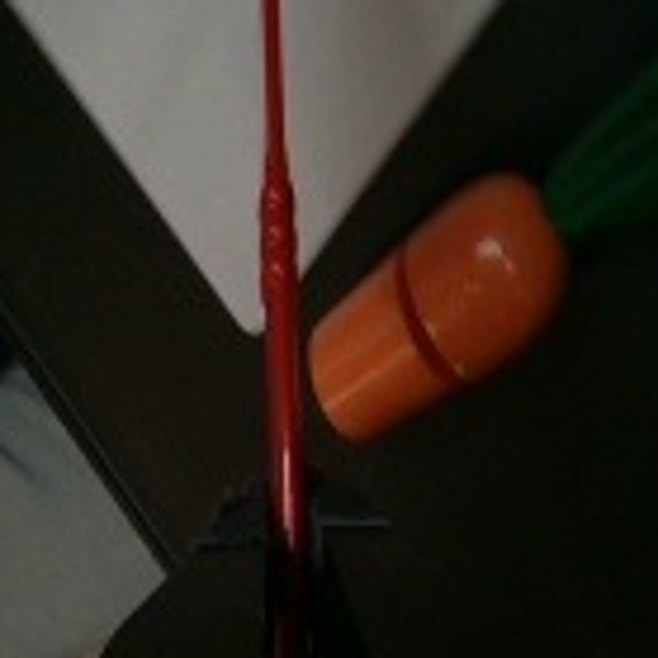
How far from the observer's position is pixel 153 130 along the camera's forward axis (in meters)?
0.258

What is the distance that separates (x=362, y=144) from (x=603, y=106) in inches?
2.61

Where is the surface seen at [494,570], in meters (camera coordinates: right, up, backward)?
(0.057, -0.063, -0.259)

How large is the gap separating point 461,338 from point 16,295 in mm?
213

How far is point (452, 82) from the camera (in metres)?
0.210

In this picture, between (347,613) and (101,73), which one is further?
(101,73)

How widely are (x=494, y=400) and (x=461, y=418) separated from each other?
13 mm

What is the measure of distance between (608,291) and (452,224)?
46mm

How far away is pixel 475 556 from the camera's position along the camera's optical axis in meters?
0.260

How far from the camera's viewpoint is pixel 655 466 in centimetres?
22.3

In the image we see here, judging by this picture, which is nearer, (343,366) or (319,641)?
(319,641)

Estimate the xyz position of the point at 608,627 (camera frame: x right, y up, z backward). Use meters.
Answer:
(0.091, -0.074, -0.247)

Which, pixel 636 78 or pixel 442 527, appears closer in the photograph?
pixel 636 78

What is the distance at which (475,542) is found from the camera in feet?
0.850

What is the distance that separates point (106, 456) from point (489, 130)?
20.4 centimetres

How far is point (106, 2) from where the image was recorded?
24.8cm

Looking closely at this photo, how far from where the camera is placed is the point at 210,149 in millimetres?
251

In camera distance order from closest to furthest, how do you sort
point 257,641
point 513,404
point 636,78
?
point 257,641, point 636,78, point 513,404

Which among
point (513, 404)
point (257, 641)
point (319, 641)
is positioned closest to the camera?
point (257, 641)

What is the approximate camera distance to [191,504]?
0.318 metres

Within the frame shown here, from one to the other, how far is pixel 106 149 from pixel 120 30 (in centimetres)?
3.5

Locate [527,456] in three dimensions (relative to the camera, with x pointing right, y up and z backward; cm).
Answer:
(6.2, -3.1, -24.0)

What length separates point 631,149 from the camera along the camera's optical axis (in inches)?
7.46
